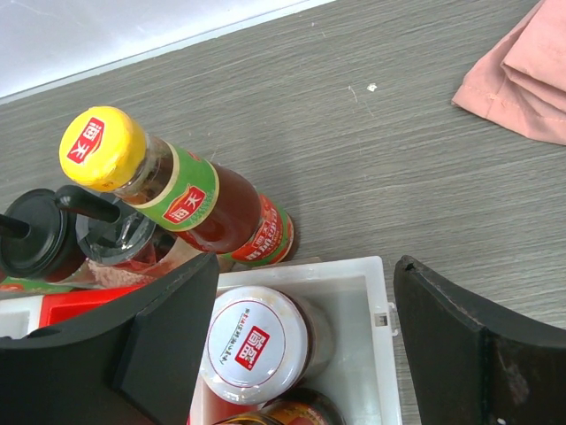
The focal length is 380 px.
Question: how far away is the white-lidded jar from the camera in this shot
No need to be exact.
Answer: 199 mm

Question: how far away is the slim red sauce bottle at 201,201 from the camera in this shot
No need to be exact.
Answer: 189 mm

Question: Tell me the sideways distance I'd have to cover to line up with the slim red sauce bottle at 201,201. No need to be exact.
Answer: Left 51 mm

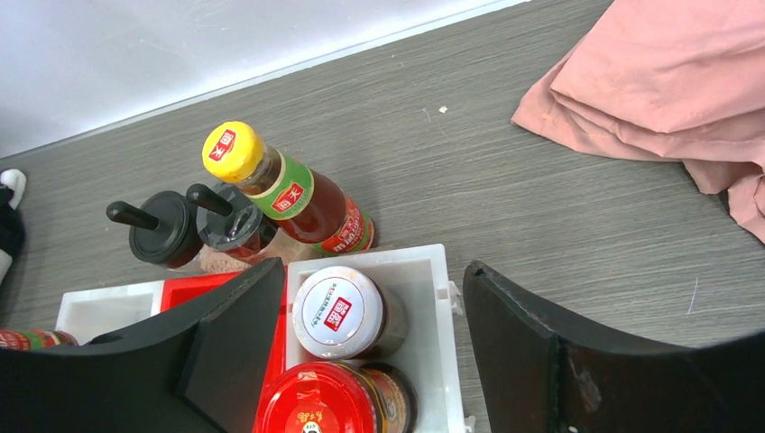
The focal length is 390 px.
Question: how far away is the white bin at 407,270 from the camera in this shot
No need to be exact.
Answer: 290 mm

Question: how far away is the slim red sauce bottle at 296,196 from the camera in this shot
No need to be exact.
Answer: 247 mm

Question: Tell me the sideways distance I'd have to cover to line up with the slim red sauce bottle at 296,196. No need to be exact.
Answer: Left 48 mm

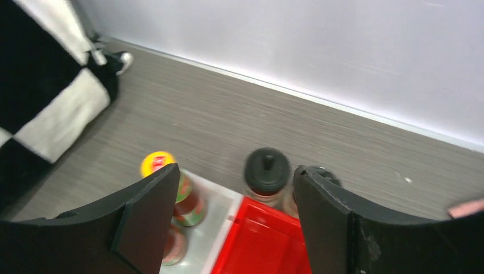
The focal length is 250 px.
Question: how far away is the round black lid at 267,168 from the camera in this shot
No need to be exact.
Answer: 312 mm

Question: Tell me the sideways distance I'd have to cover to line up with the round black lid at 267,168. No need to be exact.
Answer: Right 40 mm

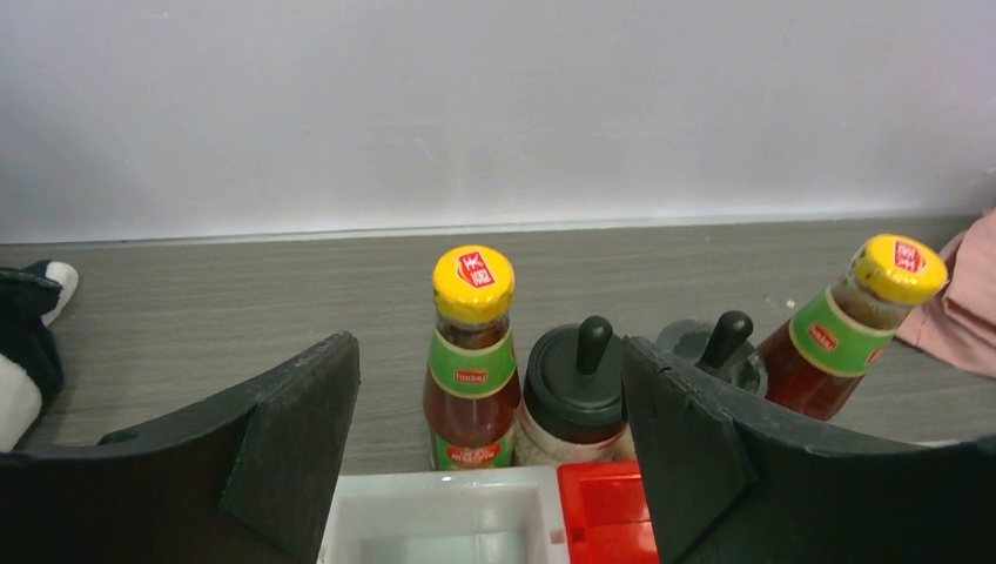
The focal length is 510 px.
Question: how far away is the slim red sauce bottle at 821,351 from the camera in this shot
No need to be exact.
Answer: 249 mm

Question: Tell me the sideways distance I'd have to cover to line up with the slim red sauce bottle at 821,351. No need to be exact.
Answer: Right 163 mm

